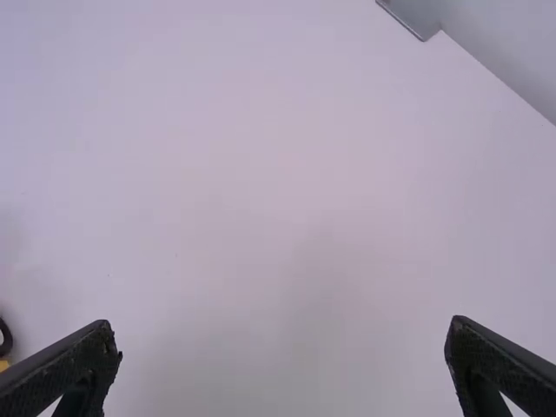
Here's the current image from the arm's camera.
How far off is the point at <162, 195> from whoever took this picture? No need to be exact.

20 cm

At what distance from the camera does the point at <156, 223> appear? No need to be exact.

20 cm

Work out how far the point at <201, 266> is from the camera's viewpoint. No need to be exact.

19 cm

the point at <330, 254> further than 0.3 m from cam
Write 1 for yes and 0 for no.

0

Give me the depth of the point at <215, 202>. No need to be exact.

21 cm

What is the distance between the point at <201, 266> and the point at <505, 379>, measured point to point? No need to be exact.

15 cm

